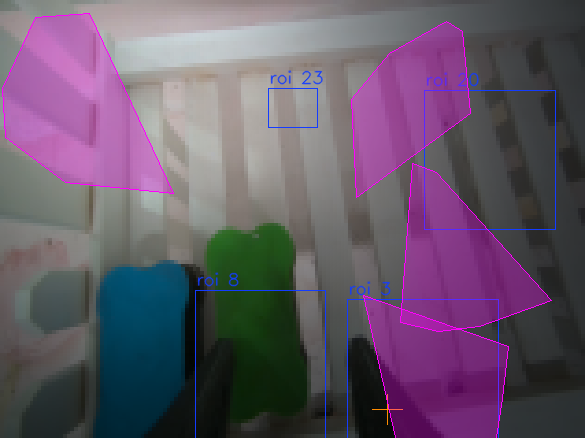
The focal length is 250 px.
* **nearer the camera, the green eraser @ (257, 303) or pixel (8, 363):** the green eraser @ (257, 303)
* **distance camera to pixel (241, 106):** 0.14 metres
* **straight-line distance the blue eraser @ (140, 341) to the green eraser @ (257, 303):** 0.05 metres
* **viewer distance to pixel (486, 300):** 0.12 metres
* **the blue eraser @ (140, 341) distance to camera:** 0.10 metres
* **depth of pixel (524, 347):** 0.12 metres
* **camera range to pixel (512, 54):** 0.15 metres
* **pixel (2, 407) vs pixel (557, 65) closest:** pixel (557, 65)
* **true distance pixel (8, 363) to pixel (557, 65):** 0.49 metres
